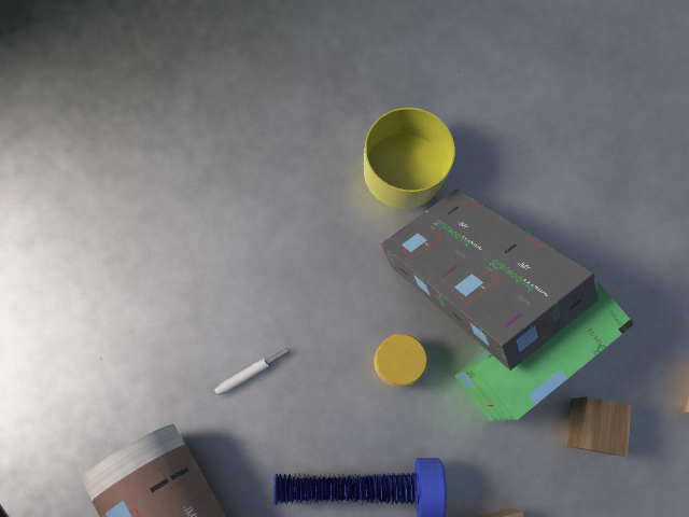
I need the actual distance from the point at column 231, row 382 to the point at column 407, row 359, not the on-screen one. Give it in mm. 121 mm
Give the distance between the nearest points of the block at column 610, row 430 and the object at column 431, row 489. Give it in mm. 90 mm
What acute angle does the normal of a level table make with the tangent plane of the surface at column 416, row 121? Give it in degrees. 1 deg
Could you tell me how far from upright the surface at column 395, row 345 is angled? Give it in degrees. 90 deg
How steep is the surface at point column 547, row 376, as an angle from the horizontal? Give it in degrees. 0 deg
